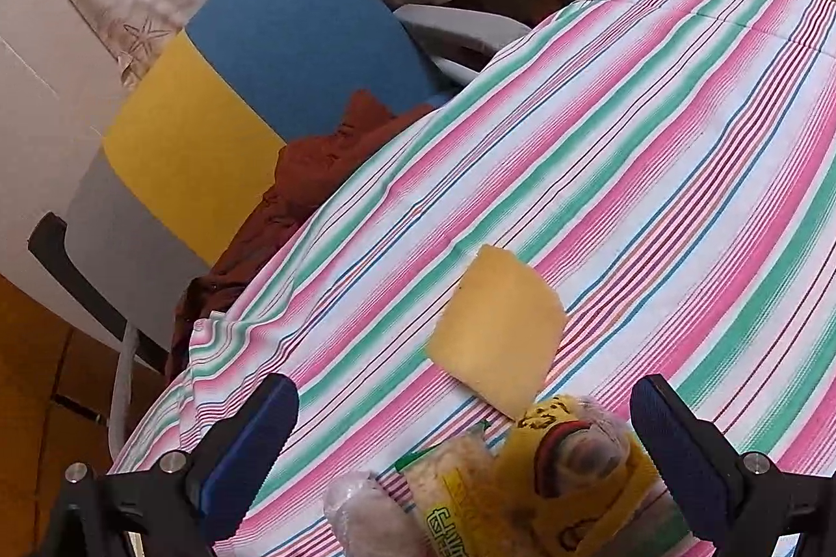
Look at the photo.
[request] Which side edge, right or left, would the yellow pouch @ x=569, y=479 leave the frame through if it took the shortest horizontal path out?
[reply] Right.
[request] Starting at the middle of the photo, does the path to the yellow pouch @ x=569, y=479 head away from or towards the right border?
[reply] Towards.
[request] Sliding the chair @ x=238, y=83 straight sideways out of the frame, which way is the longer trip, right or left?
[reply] Right.
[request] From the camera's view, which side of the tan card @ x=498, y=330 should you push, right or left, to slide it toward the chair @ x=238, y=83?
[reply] Right.
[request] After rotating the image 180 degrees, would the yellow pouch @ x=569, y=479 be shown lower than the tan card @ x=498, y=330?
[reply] No.
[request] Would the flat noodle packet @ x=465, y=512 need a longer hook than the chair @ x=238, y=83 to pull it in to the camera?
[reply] No.
